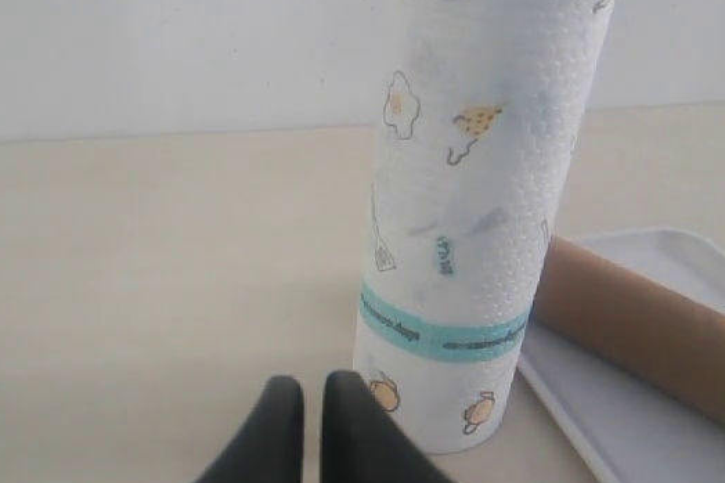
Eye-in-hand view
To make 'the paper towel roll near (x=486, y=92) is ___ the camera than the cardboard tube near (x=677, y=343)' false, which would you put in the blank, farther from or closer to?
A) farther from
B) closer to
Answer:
A
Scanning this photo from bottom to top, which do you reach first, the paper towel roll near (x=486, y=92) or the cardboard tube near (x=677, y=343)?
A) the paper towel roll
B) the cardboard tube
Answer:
B
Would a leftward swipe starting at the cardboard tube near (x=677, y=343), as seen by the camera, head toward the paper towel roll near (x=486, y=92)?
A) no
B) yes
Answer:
B
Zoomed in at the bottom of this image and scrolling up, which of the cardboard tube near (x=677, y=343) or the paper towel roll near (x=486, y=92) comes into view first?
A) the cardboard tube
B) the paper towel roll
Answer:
A
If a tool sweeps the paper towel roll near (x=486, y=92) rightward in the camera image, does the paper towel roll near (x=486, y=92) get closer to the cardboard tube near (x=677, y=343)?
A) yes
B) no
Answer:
A
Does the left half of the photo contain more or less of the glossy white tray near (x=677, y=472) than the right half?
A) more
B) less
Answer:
B
